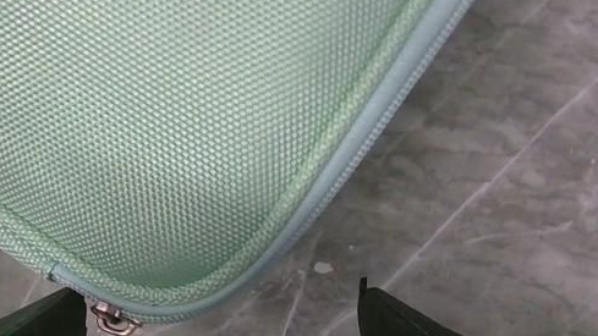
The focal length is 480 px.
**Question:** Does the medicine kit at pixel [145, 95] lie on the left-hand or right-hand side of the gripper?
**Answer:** left

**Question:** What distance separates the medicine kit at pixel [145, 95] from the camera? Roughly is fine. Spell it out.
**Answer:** eleven centimetres

